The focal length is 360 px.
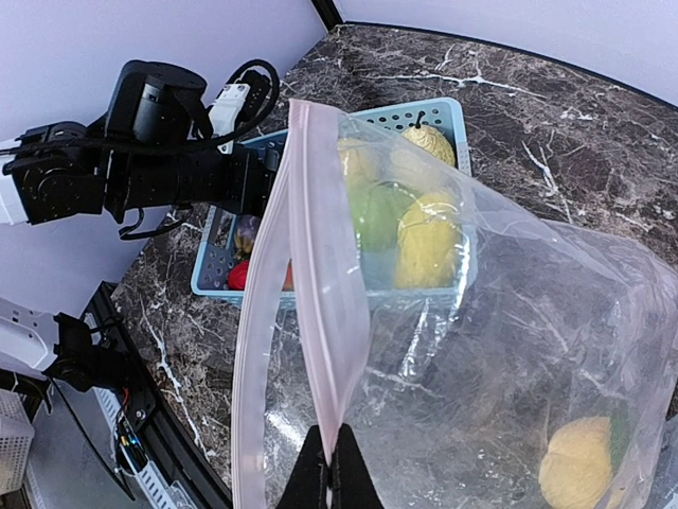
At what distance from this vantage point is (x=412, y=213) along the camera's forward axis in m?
0.33

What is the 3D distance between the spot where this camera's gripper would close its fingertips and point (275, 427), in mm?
302

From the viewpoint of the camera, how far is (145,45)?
0.47 meters

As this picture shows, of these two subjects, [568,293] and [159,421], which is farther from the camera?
[159,421]

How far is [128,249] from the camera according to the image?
25.01 inches

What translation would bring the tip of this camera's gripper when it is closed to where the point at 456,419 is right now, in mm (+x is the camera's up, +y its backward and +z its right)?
(-98, -202, 116)

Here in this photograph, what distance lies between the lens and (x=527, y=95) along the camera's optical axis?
39.9 cm

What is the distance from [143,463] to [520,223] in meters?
0.57

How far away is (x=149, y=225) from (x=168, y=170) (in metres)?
0.39

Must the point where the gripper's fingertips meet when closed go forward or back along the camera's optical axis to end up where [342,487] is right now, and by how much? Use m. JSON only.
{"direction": "back", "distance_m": 0.030}

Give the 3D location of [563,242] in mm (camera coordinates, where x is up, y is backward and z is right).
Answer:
(13, -319, 240)

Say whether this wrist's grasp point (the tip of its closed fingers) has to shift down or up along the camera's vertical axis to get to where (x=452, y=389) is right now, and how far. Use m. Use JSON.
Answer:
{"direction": "down", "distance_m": 0.072}

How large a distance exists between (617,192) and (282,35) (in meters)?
0.65

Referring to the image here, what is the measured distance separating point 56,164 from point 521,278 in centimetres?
41.6

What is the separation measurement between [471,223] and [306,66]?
0.46 metres

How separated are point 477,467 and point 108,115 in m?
0.43

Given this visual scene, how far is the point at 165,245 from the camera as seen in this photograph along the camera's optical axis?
0.57 metres

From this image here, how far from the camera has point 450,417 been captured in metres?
0.30

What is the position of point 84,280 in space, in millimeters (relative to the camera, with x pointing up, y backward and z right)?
(-49, -591, -472)

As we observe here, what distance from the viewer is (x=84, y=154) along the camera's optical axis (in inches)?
9.07

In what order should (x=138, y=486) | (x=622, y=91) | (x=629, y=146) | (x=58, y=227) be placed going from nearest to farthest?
(x=629, y=146)
(x=622, y=91)
(x=138, y=486)
(x=58, y=227)

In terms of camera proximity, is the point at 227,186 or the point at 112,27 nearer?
the point at 227,186

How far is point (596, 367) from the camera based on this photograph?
0.26m

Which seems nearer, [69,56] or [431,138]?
[431,138]

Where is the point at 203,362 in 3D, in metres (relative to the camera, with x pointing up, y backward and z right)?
(-0.137, -0.435, -0.161)

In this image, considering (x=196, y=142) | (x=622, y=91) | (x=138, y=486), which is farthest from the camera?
(x=138, y=486)

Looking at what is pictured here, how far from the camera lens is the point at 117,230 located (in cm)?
59.7
